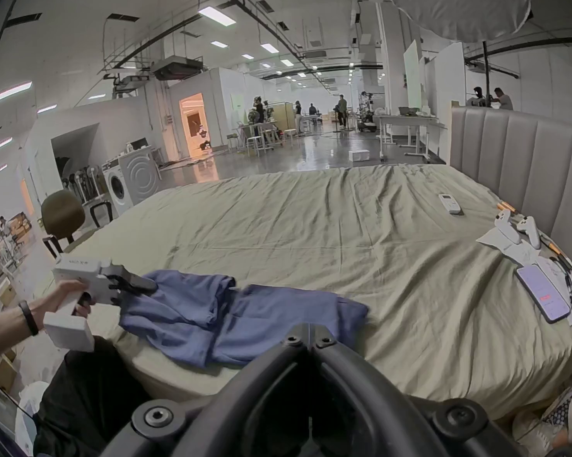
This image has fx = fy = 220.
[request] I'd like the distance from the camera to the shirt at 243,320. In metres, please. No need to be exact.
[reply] approximately 0.35 metres
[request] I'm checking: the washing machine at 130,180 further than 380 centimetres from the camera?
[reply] no
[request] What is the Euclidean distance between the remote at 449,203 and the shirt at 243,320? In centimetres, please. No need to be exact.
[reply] approximately 69 centimetres
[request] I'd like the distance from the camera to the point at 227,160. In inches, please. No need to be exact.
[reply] approximately 217 inches
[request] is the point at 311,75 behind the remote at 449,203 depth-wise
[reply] yes
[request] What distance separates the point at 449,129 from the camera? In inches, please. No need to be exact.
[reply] approximately 36 inches
